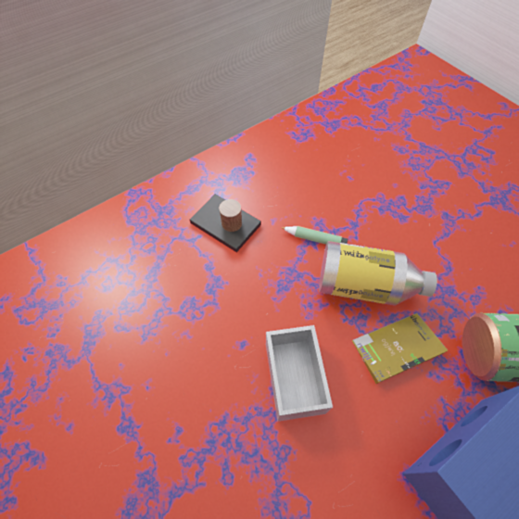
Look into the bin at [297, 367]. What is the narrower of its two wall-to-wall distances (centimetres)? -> Approximately 4.7 cm
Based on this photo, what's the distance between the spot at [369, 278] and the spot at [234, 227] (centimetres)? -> Approximately 19.6 cm
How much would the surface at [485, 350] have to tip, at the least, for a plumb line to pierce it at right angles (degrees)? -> Approximately 90 deg
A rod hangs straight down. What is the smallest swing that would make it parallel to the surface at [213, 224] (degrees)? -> Approximately 90 deg
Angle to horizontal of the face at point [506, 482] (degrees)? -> Approximately 0 deg
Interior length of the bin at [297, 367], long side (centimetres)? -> Approximately 8.1 cm
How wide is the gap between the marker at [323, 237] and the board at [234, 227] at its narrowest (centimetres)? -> Approximately 3.1 cm
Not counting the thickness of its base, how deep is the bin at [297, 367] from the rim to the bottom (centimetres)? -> Approximately 4.1 cm
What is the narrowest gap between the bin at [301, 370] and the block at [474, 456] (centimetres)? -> Approximately 9.5 cm
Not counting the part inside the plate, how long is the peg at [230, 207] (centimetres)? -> Approximately 3.5 cm
